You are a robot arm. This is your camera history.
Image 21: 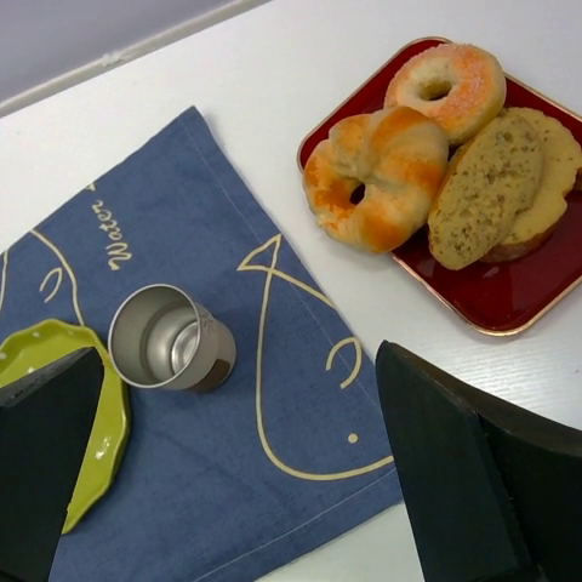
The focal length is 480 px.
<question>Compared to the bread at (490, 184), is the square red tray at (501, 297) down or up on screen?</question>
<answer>down</answer>
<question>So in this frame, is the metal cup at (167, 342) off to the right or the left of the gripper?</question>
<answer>left</answer>
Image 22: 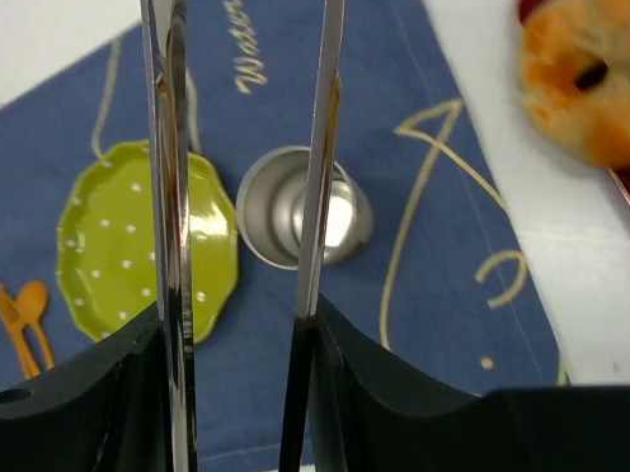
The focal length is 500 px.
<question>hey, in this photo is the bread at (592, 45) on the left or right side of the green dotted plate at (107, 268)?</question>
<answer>right</answer>
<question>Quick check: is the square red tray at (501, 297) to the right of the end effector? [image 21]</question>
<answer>Yes</answer>
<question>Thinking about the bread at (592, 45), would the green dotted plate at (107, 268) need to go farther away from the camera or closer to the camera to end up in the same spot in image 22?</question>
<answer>closer</answer>
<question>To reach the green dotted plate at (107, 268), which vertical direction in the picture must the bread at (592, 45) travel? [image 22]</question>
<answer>down</answer>
